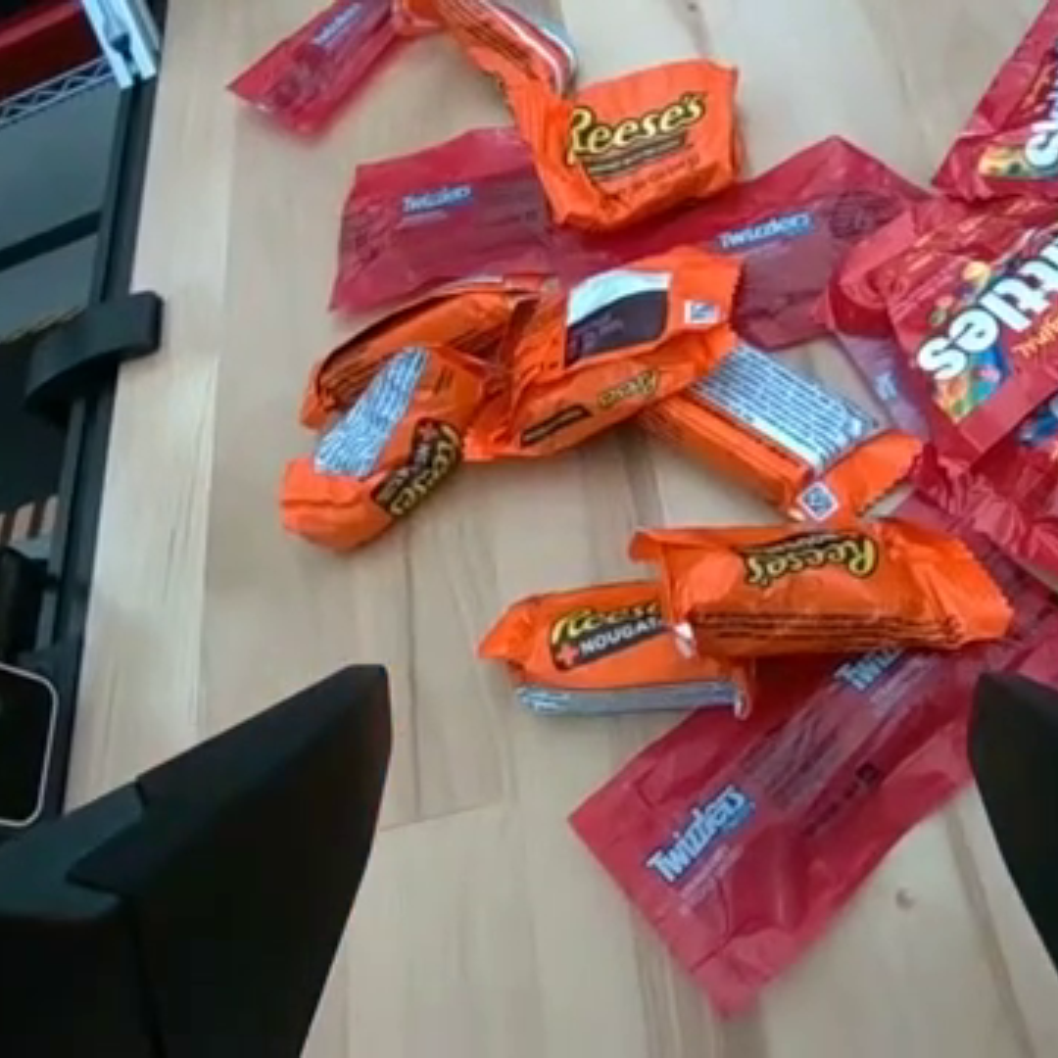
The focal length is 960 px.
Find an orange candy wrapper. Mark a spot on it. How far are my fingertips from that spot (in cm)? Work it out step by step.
Where the fingertips would meet: at (687, 697), depth ≈ 10.9 cm
Orange candy wrapper: at (856, 586), depth ≈ 19.6 cm
Ahead = object depth - fingertip depth = 19.6 - 10.9 = 8.7 cm
Right of the fingertips ≈ 4.3 cm
Down from the fingertips ≈ -0.8 cm
Distance = √(ahead² + right² + down²) = √(8.7² + 4.3² + (-0.8)²) = 9.7 cm
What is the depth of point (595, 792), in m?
0.215
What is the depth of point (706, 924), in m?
0.193
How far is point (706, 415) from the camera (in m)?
0.231
